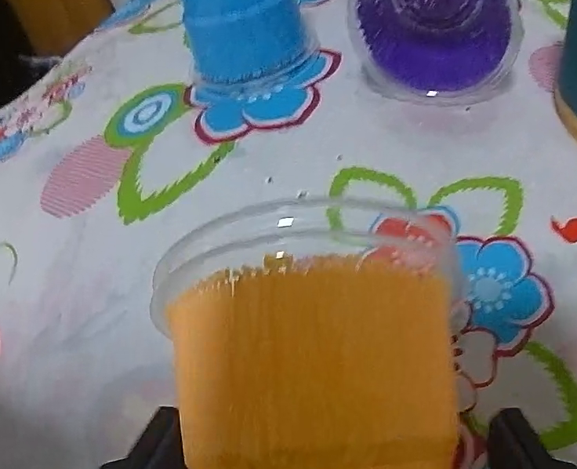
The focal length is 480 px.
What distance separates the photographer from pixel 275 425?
7.7 cm

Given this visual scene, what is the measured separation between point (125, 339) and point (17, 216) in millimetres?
125

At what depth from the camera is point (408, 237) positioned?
0.552 feet

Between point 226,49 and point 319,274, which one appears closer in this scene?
point 319,274

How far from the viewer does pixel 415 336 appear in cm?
8.6

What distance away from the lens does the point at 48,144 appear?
0.922 feet

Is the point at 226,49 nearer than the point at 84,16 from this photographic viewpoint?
Yes

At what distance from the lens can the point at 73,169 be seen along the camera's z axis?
0.832ft

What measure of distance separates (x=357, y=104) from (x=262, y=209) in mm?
76

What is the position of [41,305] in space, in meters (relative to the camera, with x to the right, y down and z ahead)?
(-0.111, 0.029, 0.195)

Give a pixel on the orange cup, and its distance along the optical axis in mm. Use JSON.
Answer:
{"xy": [319, 443], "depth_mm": 75}

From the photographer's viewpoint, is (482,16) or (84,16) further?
(84,16)

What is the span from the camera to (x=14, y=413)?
0.536ft

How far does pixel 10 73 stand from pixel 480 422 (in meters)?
0.991

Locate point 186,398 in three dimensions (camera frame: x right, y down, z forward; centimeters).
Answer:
(-2.1, 3.2, 9.1)

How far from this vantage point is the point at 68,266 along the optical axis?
0.675ft

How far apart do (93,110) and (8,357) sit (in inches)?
6.71

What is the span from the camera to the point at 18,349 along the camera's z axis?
183 millimetres
